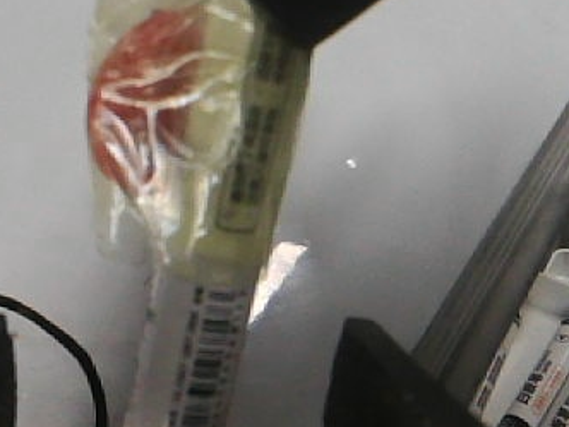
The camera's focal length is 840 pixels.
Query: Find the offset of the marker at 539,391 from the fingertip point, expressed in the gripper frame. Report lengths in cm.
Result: 18.7 centimeters to the right, 19.8 centimeters down and 25.5 centimeters forward to get there.
